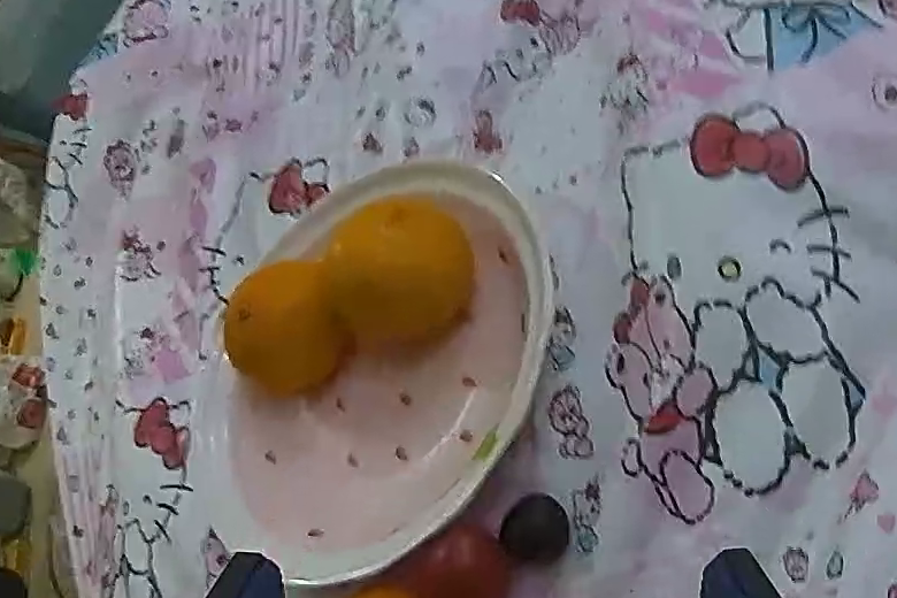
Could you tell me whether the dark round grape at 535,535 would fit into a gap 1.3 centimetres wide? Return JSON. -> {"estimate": false}
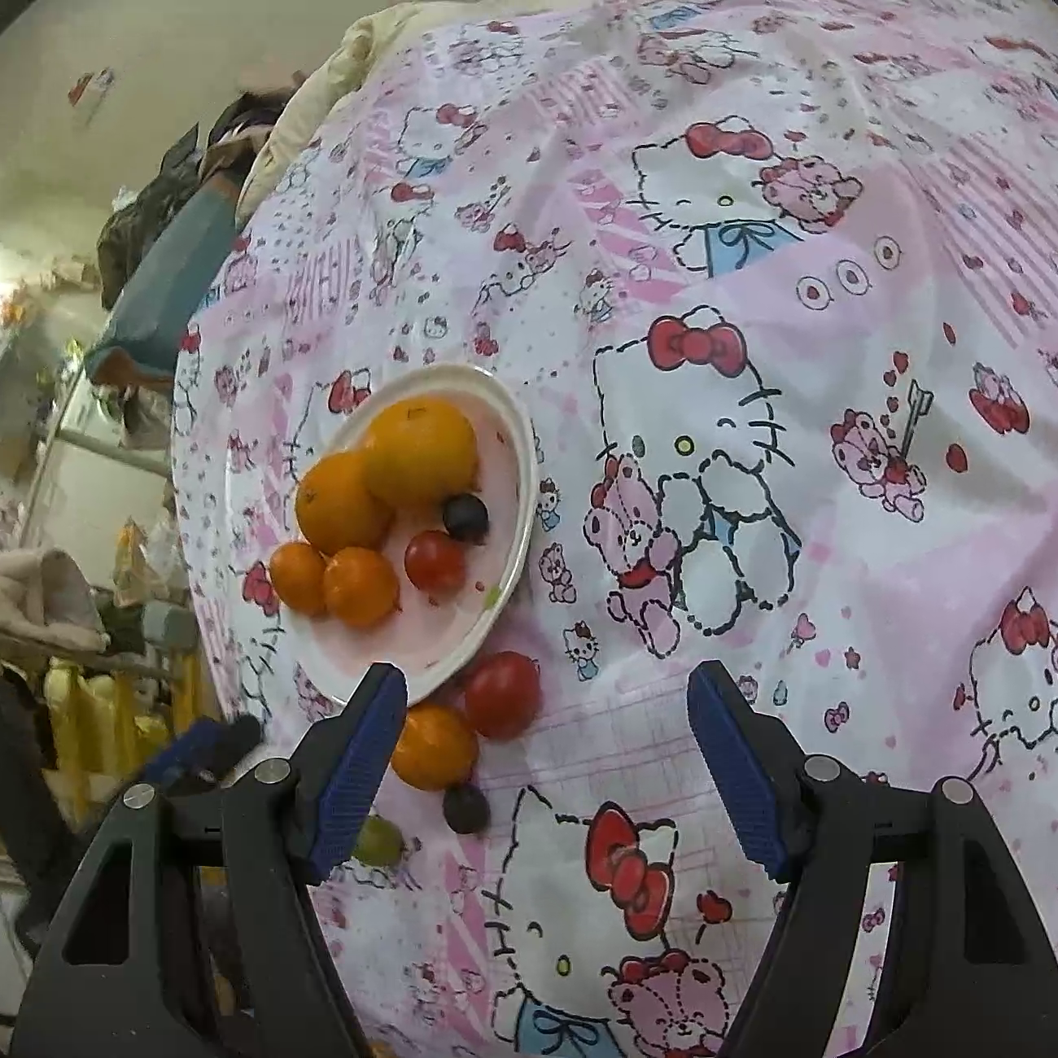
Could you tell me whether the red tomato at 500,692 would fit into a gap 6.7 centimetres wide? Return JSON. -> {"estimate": true}
